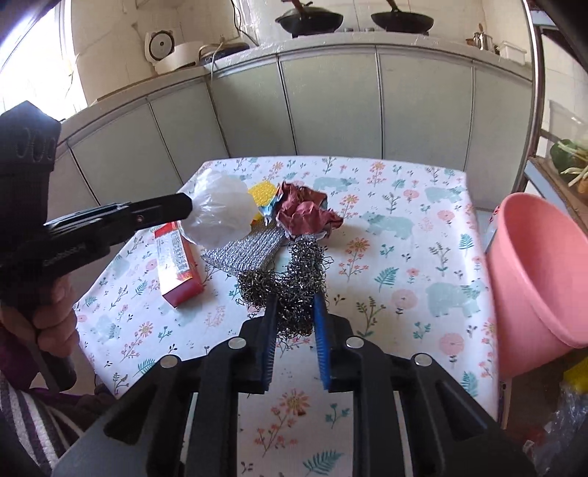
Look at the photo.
1. Which is closer: the flowered tablecloth at pixel (404, 257), the white plastic bag at pixel (219, 208)?
the white plastic bag
2. Can you tell how far the surface at (238, 247) is from the camera?
about 10.0 inches
3. checking depth order, the surface at (447, 174) or the surface at (109, 216) nearer the camera?
the surface at (109, 216)
4. Please report the distance between the lens and the surface at (363, 89).
about 27.9 inches
5. Can you tell how far the surface at (331, 228) is from the camera?
about 8.9 inches
